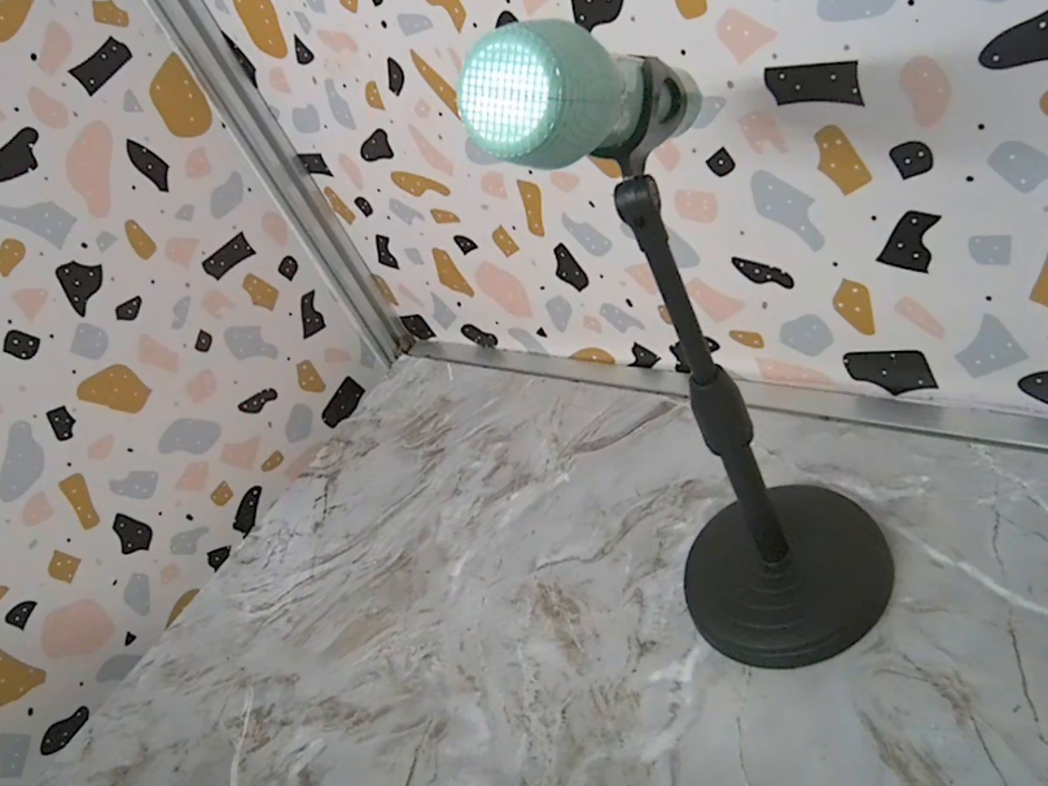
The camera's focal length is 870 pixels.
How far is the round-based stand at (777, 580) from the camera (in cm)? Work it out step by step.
Actual size ≈ 11.3 cm
Opposite edges: (690, 609), (888, 545)
Apparent size = √((888 − 690)² + (609 − 545)²) = 208 px
Distance from the camera = focal length × actual size ÷ apparent size = 870 × 11.3 ÷ 208 = 47.3 cm
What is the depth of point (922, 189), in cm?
48.1
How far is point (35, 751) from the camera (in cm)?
79.4
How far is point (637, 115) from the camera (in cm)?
34.9
